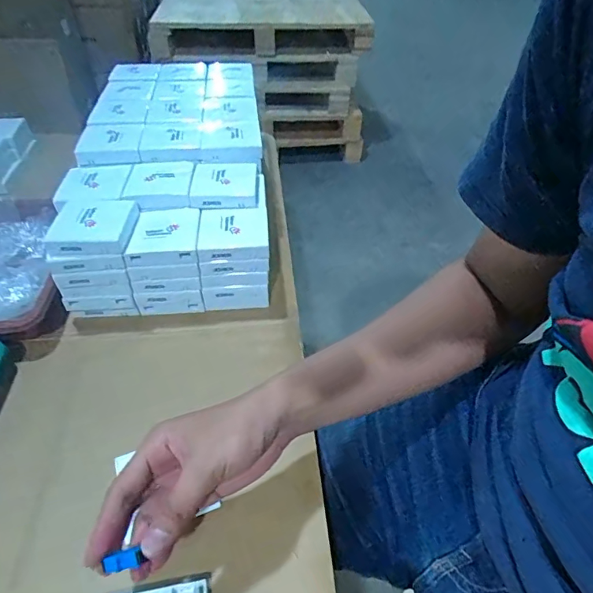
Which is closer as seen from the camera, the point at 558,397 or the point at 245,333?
the point at 558,397

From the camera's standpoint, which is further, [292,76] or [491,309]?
[292,76]

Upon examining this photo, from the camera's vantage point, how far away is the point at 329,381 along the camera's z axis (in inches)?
14.62

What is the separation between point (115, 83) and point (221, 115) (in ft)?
0.69

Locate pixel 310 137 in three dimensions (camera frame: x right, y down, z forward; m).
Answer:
(0.068, -0.797, 2.235)

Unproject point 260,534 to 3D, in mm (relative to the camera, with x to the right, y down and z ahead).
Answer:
(-33, 218, 408)

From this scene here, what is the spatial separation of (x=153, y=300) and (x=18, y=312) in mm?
155

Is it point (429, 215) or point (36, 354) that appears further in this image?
point (429, 215)

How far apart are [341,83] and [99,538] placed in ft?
8.06

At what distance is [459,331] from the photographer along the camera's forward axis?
40.5cm

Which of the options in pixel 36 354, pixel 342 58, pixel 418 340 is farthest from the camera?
pixel 342 58

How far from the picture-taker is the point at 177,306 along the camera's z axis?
58.7cm

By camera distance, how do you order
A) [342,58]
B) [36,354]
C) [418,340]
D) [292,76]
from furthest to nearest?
[342,58]
[292,76]
[36,354]
[418,340]

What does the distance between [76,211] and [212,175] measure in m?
0.18

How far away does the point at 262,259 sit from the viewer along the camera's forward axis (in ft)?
1.80

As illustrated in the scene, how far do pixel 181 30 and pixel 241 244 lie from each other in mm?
1469

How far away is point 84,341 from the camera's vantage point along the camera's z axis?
21.57 inches

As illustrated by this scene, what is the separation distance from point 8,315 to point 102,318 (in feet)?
0.34

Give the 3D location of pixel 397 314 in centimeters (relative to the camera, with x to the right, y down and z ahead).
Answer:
(9.3, 1.6, 41.1)

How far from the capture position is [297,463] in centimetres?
44.9

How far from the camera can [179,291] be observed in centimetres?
57.1

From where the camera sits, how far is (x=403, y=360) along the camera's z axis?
392mm

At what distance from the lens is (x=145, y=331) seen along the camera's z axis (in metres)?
0.57
